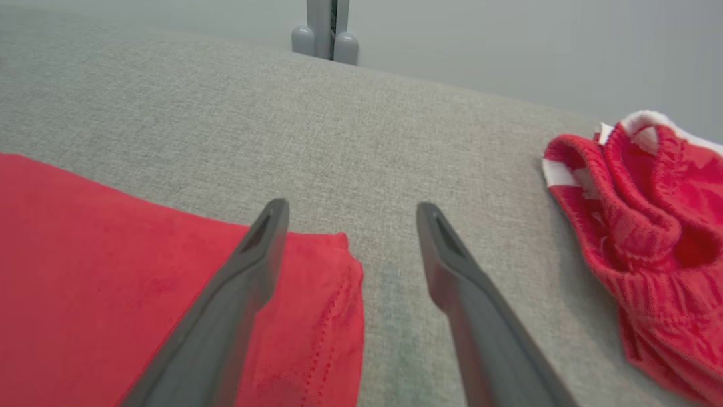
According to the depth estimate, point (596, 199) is 16.2 centimetres from the camera.
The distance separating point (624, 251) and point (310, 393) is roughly 12.6 centimetres.
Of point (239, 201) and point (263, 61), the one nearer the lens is point (239, 201).
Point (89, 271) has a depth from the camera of 11.9 centimetres.
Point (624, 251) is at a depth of 12.5 centimetres.
